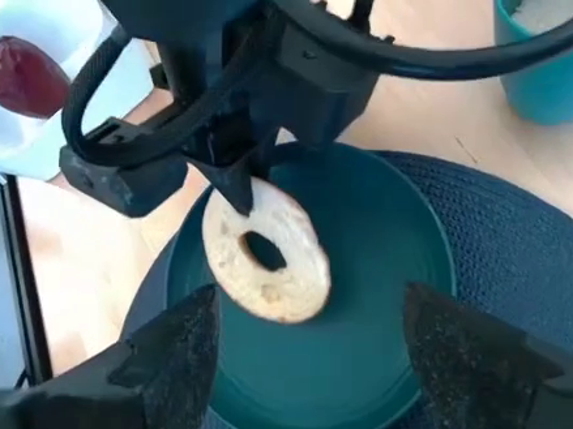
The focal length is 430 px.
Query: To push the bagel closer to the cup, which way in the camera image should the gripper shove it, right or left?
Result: right
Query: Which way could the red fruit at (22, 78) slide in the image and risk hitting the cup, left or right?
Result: right
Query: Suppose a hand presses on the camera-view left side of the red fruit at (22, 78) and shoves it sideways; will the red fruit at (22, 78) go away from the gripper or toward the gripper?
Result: toward the gripper
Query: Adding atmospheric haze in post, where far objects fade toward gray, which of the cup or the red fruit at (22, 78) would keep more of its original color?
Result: the cup
